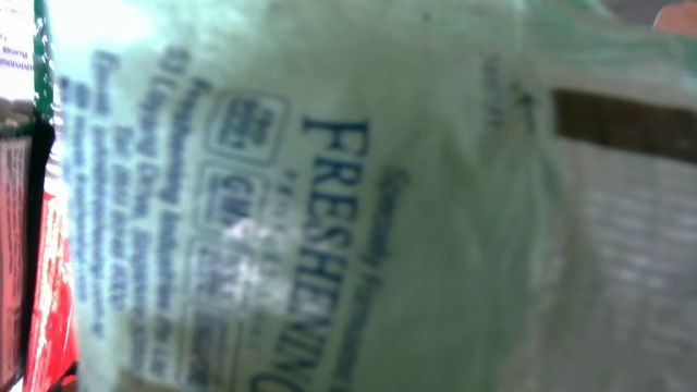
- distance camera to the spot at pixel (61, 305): 11.7 centimetres
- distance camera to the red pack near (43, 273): 11.4 centimetres
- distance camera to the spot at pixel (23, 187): 10.6 centimetres
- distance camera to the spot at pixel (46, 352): 12.1 centimetres
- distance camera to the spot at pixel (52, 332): 11.9 centimetres
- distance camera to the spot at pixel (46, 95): 10.7 centimetres
